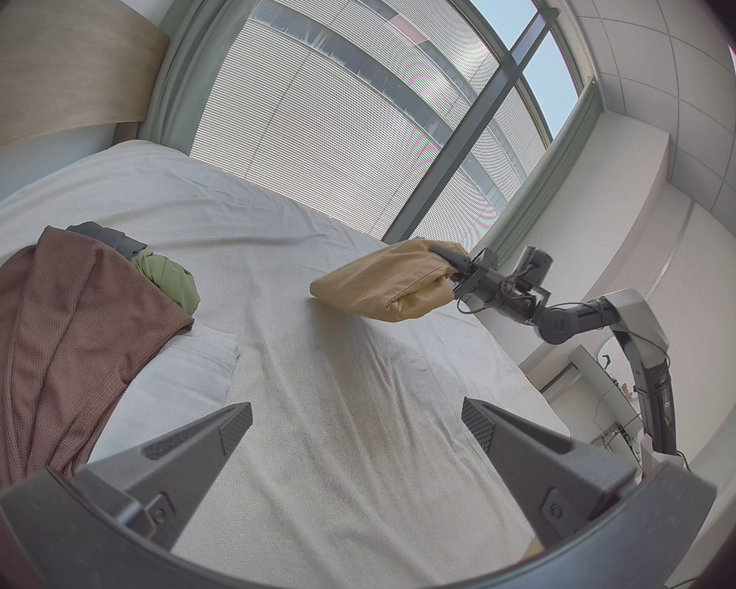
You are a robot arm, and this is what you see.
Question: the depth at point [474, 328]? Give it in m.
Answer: Roughly 1.090 meters.

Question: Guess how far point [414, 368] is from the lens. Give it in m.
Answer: It's 0.495 meters away.

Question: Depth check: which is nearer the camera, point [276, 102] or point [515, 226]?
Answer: Point [276, 102] is nearer the lens.

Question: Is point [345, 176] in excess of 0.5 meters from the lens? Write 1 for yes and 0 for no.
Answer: 1

